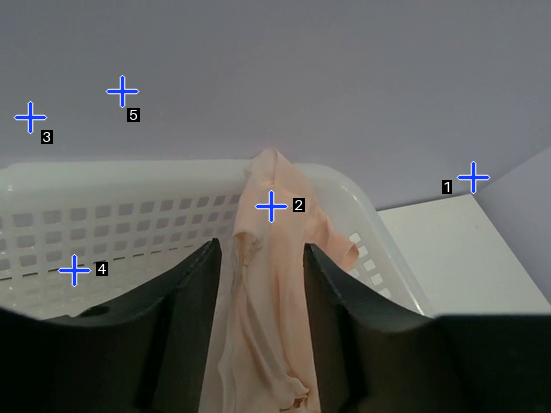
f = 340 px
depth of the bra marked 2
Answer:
7.1 inches
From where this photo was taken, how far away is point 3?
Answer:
4.6 inches
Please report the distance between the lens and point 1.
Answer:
19.3 inches
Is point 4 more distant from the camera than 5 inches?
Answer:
Yes
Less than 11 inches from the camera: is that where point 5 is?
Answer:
Yes
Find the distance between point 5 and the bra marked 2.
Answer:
3.5 inches
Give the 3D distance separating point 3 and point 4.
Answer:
3.5 inches
